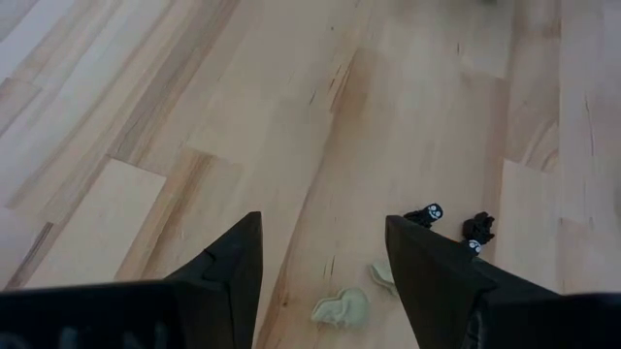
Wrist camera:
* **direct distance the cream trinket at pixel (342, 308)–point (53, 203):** 193 mm
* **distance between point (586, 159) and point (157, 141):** 339 mm
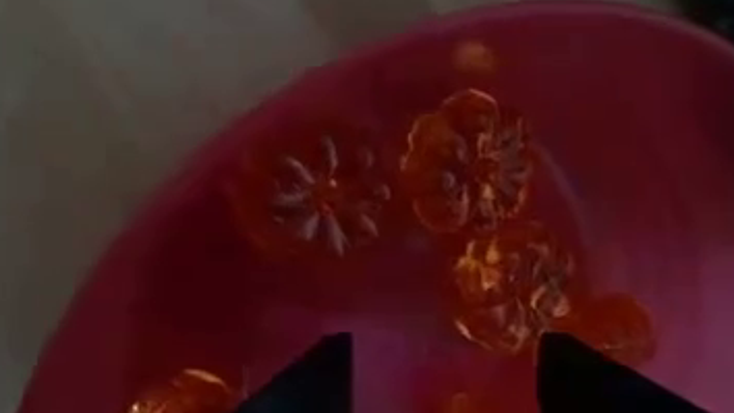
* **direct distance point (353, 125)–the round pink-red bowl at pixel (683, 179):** 54 mm
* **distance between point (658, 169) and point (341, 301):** 56 mm
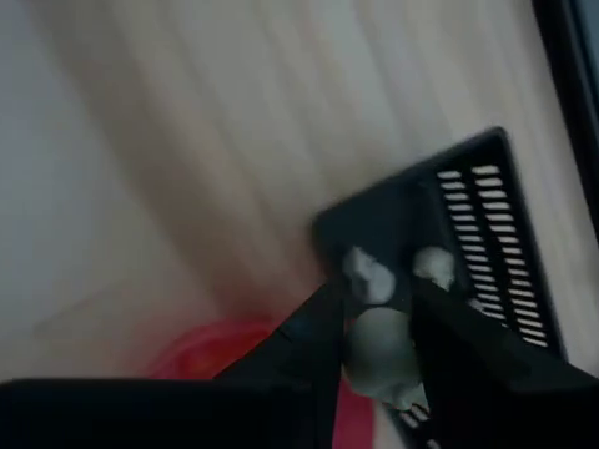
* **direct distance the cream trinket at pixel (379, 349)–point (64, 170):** 155 mm
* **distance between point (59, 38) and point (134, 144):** 50 mm
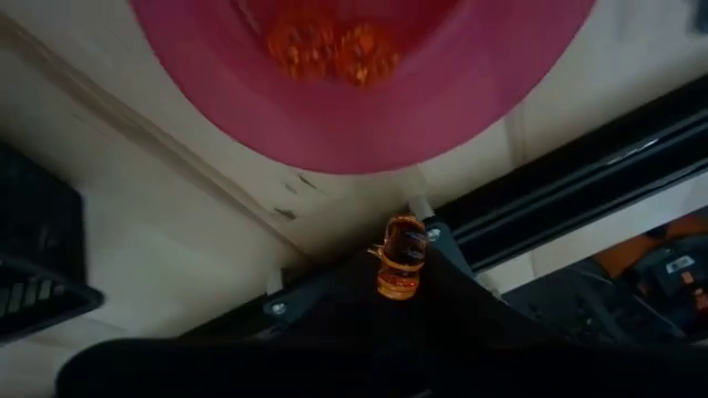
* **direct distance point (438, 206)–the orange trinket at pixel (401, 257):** 139 mm
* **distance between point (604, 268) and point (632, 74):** 1897 mm
